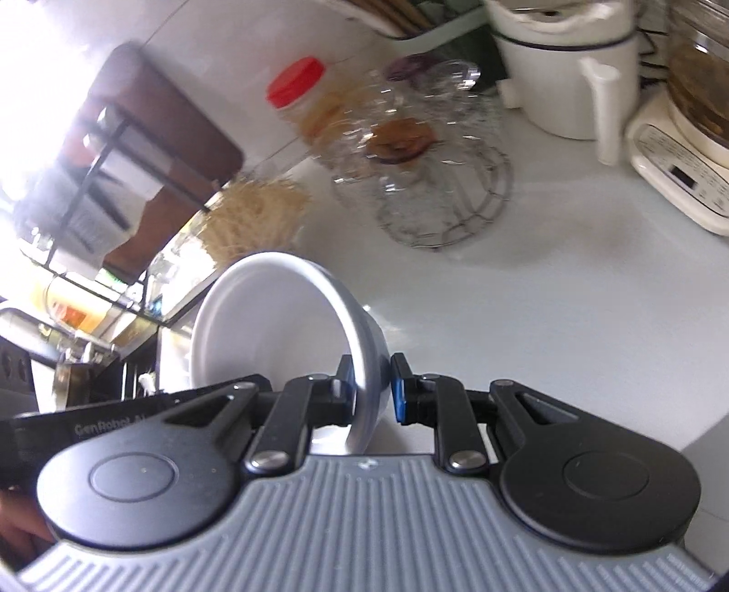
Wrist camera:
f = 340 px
the white bowl at pixel 274,328 camera range: 17.0 centimetres
the point at 520,37 depth (from camera): 23.4 centimetres
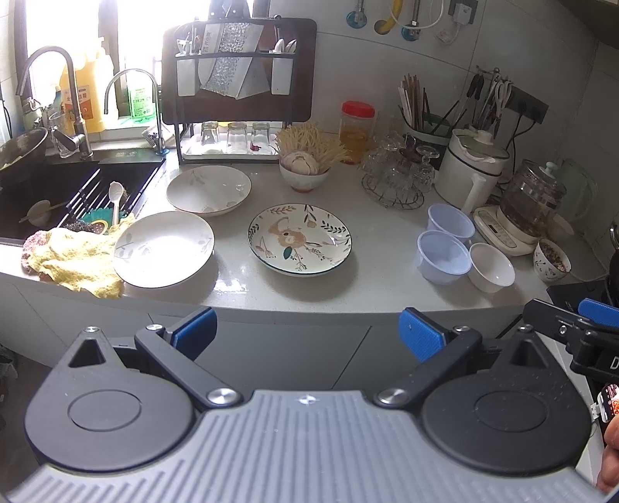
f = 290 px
the pale tabletop at pixel 240,288 camera range: 45.1 centimetres
the point at 95,120 depth (from camera): 69.9 centimetres
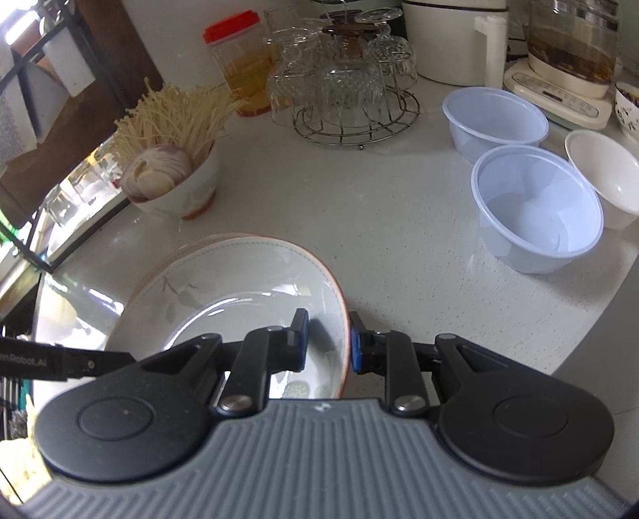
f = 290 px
the red-lidded jar at pixel 240,72 camera range: 38.7 centimetres
the point at 278,192 depth (from camera): 30.5 centimetres
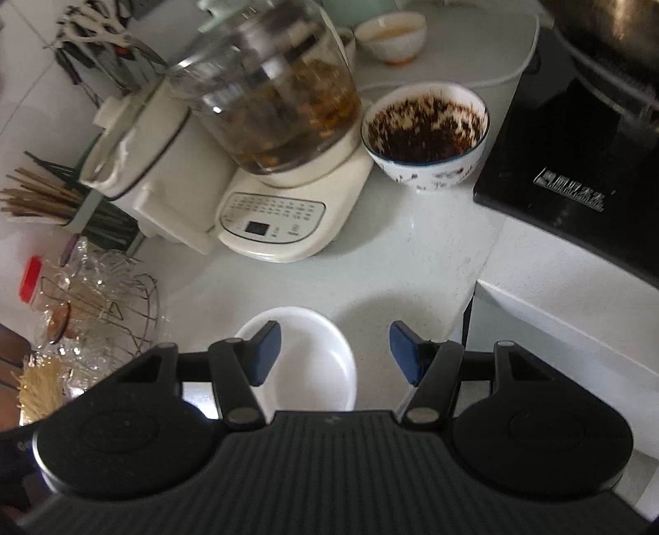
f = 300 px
the black induction cooker at pixel 577,164 camera range: 22.1 centimetres
the point at 174,361 depth (from camera): 7.5 centimetres
